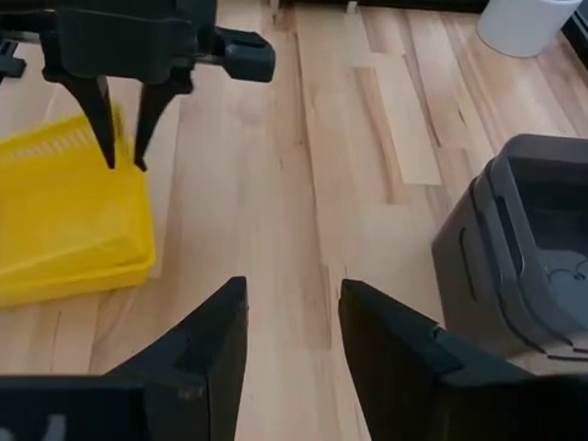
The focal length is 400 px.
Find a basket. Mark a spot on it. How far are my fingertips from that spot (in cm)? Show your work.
Where the fingertips would meet: at (299, 290), depth ≈ 10.9 cm
Basket: at (36, 224), depth ≈ 32.9 cm
Ahead = object depth - fingertip depth = 32.9 - 10.9 = 22.0 cm
Right of the fingertips ≈ -19.8 cm
Down from the fingertips ≈ -1.7 cm
Total distance = √(ahead² + right² + down²) = √(22.0² + (-19.8)² + (-1.7)²) = 29.6 cm
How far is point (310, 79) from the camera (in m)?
0.469
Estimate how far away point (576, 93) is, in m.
0.498
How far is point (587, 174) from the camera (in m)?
0.298
